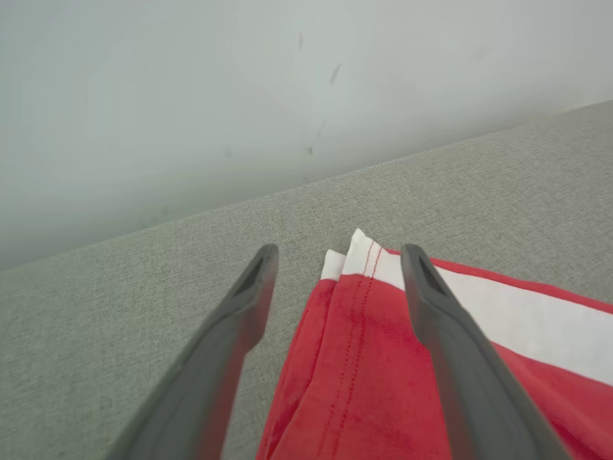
pixel of the pale wall ... [183, 96]
lens-to-spot at [175, 253] distance (inches) ... 7.9
